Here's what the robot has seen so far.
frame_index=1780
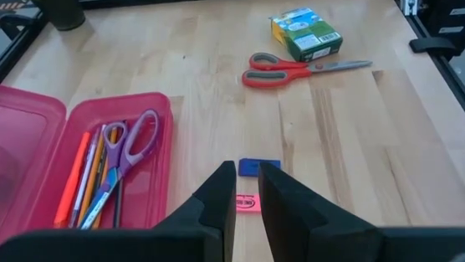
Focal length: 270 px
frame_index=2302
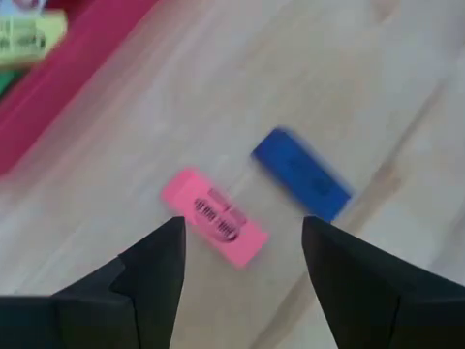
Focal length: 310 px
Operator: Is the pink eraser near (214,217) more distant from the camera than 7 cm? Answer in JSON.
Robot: {"result": true}
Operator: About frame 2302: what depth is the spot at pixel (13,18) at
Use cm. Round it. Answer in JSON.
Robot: {"result_cm": 13}
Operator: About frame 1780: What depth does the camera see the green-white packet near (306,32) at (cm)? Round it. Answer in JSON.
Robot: {"result_cm": 43}
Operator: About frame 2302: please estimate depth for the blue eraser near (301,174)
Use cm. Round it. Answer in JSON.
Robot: {"result_cm": 15}
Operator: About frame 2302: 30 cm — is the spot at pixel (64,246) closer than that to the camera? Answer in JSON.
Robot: {"result": true}
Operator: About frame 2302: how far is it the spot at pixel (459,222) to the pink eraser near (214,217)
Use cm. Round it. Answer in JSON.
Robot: {"result_cm": 13}
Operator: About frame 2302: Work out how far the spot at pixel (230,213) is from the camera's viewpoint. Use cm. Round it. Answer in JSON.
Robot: {"result_cm": 14}
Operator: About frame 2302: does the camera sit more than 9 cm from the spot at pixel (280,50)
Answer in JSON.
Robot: {"result": true}
